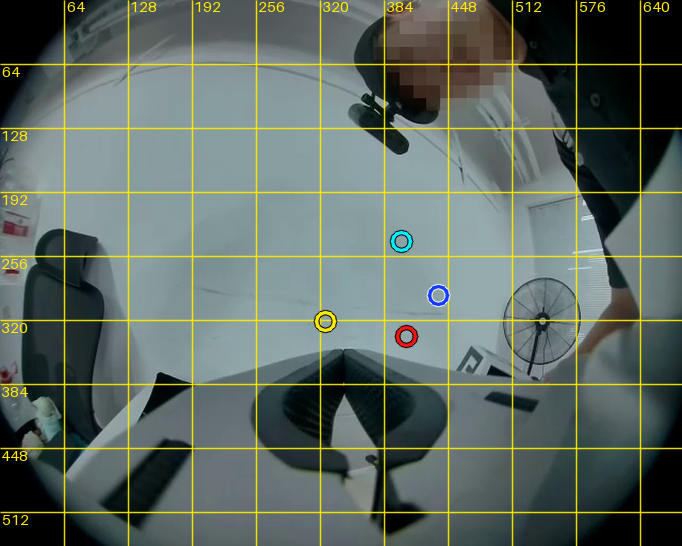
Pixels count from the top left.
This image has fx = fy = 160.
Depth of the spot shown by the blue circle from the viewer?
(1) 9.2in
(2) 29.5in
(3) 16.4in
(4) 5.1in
2
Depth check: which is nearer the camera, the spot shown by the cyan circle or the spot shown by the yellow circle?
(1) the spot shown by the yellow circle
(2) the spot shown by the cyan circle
1
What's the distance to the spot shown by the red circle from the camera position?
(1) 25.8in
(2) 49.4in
1
